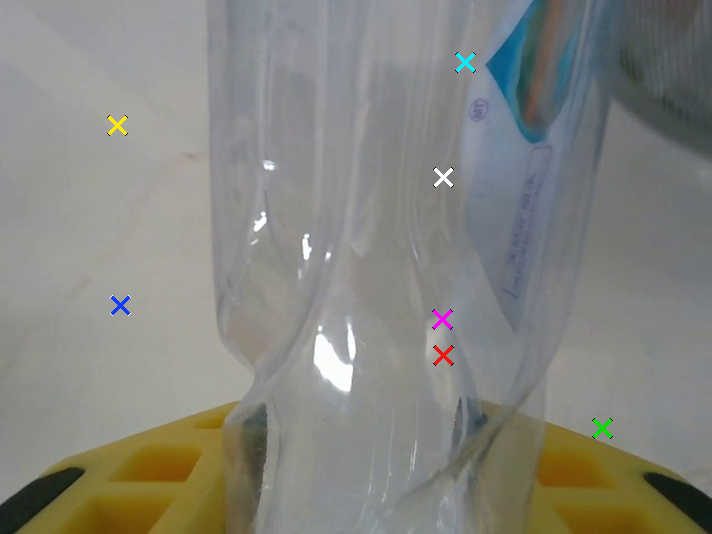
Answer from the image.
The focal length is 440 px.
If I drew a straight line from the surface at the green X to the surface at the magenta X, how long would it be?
Approx. 8.0 centimetres.
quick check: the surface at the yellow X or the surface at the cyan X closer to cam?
The surface at the cyan X.
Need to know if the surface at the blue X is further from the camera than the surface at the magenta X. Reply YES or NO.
YES.
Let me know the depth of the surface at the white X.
Approx. 21.8 centimetres.
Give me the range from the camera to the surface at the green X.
Approx. 18.2 centimetres.
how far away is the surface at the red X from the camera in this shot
Approx. 20.1 centimetres.
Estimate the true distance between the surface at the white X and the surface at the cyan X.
Approx. 6.3 centimetres.
